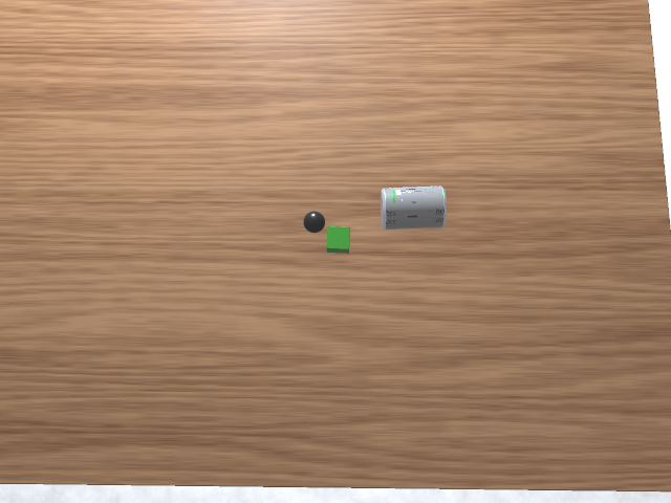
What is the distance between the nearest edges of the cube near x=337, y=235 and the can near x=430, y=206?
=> ~6 centimetres
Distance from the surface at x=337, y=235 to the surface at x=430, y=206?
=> ~17 centimetres
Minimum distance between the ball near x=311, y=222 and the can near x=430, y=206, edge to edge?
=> ~10 centimetres
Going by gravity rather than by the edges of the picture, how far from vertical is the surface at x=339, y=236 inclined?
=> ~90 deg
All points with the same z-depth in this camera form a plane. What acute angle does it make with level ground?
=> ~11 deg
